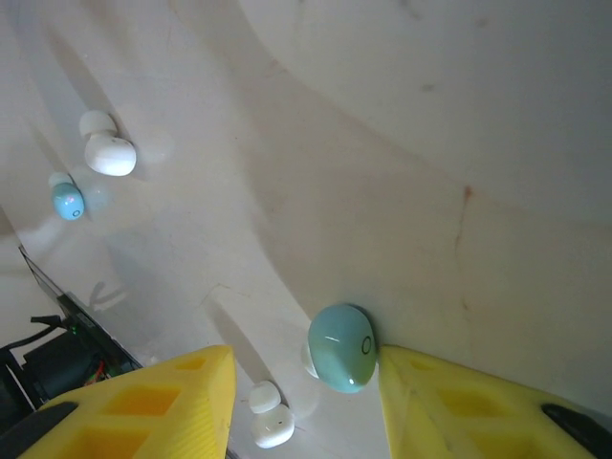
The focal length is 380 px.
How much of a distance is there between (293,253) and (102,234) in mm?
172

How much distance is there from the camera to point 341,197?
7.9 cm

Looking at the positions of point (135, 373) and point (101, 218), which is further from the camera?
point (101, 218)

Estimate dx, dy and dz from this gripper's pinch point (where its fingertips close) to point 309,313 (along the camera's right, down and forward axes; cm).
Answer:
(0.0, -1.0, 1.3)

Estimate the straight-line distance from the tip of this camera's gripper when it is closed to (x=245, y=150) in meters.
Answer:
0.056

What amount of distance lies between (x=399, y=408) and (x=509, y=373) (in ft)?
0.076

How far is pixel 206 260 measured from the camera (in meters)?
0.139

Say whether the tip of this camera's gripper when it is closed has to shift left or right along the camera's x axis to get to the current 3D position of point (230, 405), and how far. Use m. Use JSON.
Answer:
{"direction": "left", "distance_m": 0.019}

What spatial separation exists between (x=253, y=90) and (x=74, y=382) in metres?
0.433

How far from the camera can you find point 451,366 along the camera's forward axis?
0.253ft

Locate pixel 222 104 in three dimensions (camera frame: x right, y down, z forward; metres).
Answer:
(-0.020, -0.031, 0.093)

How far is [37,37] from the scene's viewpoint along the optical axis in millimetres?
160

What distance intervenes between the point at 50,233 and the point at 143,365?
0.161 meters

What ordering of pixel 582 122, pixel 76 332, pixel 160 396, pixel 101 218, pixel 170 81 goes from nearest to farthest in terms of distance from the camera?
pixel 582 122 → pixel 160 396 → pixel 170 81 → pixel 101 218 → pixel 76 332

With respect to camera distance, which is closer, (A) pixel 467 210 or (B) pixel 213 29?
(A) pixel 467 210

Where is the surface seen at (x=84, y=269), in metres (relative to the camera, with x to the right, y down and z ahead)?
(-0.185, 0.033, 0.315)

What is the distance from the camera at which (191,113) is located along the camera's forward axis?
0.104 meters

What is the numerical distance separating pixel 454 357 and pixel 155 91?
0.108 meters

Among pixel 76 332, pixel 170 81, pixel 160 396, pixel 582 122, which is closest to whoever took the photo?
pixel 582 122

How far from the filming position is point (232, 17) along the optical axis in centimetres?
7.8

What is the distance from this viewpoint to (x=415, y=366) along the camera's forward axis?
78 millimetres

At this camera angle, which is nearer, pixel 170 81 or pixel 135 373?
pixel 135 373

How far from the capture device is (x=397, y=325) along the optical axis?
0.275ft

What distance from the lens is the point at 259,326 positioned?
132mm

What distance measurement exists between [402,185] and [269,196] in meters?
0.039

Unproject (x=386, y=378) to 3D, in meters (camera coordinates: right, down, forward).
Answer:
(0.020, 0.035, 0.088)

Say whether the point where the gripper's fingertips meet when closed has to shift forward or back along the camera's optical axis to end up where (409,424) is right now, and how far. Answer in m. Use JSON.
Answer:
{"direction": "back", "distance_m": 0.022}
